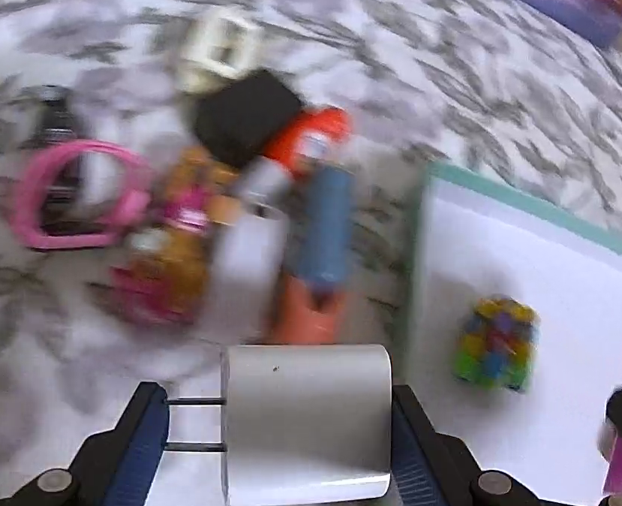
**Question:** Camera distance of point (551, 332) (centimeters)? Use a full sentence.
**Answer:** The distance from the camera to point (551, 332) comes out to 25.2 cm.

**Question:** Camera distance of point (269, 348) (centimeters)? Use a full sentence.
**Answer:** The distance from the camera to point (269, 348) comes out to 11.2 cm.

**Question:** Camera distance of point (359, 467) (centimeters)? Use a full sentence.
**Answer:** The distance from the camera to point (359, 467) comes out to 10.3 cm.

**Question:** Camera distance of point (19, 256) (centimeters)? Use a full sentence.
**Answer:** The distance from the camera to point (19, 256) comes out to 18.8 cm.

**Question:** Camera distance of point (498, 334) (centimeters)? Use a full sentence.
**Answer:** The distance from the camera to point (498, 334) comes out to 20.3 cm.

